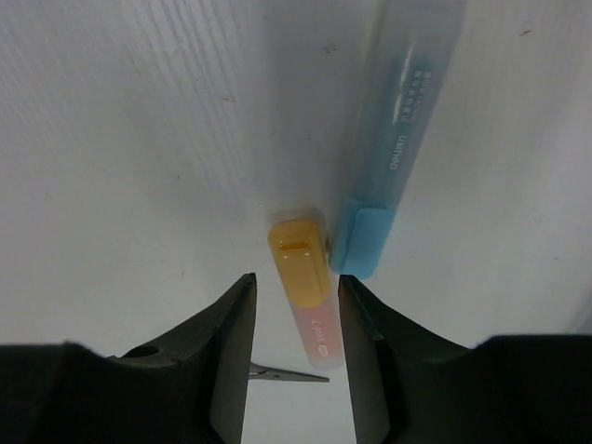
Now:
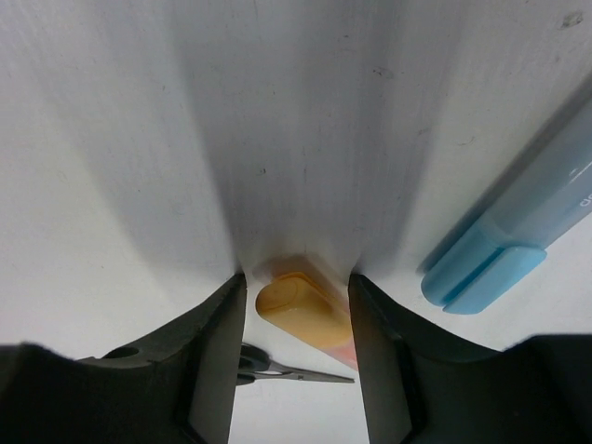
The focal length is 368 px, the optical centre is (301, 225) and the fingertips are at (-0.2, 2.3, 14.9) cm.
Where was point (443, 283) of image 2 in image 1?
[336, 254]
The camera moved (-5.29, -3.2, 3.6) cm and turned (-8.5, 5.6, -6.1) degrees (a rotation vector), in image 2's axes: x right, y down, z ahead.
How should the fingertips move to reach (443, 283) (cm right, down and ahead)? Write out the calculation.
Match in image 1: (336, 254)
Lens distortion: small
Without the rotation = (336, 254) rotated by (8.5, -5.6, 6.1) degrees = (300, 201)
Shift in x = 300 - 443 = -143 px
Pixels from centre = 300 - 301 = -1 px
Depth = (focal length * move right - pixels from centre * move ahead) / shift = (368 * (-5.29) - (-1) * 3.6) / (-143) = (-1946.72 - (-3.6)) / (-143) = -1943.12 / (-143) = 13.6 cm
Right of the camera = (x - centre x) * depth / focal length = (443 - 301) * 13.6 / 368 = 5.2 cm
Down from the camera = (y - centre y) * depth / focal length = (283 - 225) * 13.6 / 368 = 2.1 cm
From the fingertips = (right, down, depth) - fingertips = (5.2, 2.1, 13.6) - (-0.2, 2.3, 14.9) = (5.4, -0.2, -1.3) cm
Would closing now pinch that exact spot? no
